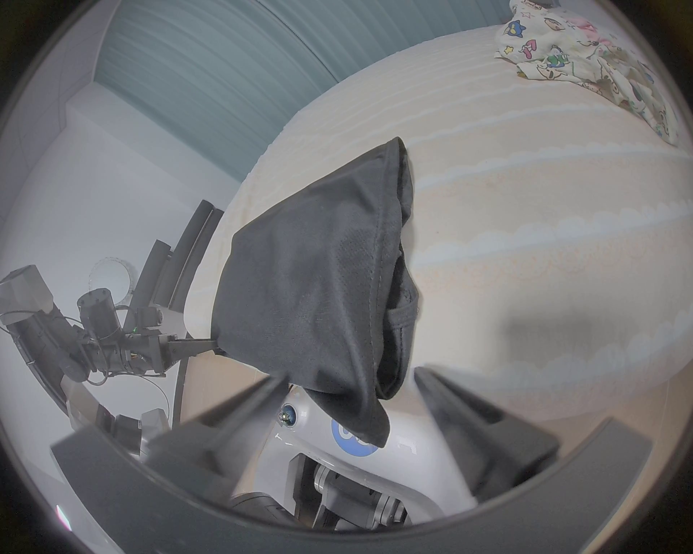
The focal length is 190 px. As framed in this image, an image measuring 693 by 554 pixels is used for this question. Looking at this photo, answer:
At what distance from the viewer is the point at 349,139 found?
27.3 centimetres

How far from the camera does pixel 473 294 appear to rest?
9.3 centimetres

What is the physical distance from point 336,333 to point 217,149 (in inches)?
97.23

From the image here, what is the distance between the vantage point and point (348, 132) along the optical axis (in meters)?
0.292

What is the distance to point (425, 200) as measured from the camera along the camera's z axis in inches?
5.41

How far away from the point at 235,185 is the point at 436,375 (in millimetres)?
2644

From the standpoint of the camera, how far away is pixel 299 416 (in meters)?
0.309

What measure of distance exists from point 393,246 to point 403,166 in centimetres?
9.2

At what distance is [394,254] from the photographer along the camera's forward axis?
0.393 ft

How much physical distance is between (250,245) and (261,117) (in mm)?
1856

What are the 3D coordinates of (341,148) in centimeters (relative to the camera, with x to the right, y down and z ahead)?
(-0.8, -21.3, 27.2)

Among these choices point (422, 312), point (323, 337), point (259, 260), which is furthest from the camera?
point (259, 260)

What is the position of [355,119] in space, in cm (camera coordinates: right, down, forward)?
(2.0, -31.7, 30.5)

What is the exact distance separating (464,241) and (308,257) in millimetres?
133

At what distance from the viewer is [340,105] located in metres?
0.438

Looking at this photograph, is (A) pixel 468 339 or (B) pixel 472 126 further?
(B) pixel 472 126

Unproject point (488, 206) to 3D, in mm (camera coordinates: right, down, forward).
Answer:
(98, -49, 105)

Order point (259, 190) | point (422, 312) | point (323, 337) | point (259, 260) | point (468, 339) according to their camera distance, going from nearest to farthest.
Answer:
point (468, 339) → point (422, 312) → point (323, 337) → point (259, 260) → point (259, 190)

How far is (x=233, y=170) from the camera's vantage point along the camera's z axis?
184.9 centimetres

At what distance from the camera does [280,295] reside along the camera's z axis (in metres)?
0.184

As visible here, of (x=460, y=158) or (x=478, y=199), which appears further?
(x=460, y=158)

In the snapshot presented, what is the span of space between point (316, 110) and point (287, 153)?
37.1cm

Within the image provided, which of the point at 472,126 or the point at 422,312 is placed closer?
the point at 422,312
